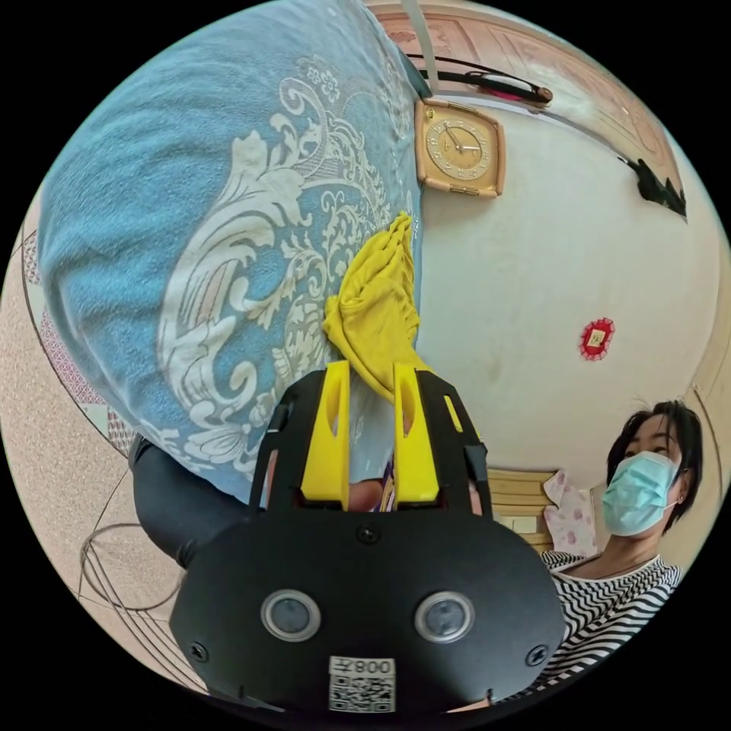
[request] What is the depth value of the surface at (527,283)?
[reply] about 81.3 centimetres
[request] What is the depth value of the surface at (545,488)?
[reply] about 146.3 centimetres
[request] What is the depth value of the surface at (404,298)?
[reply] about 47.1 centimetres
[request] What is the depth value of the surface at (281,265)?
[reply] about 11.6 centimetres
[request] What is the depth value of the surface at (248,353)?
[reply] about 10.2 centimetres
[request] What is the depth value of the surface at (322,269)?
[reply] about 16.8 centimetres
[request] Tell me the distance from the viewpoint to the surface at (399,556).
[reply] about 4.1 centimetres
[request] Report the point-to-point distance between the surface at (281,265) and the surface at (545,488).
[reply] about 253.7 centimetres
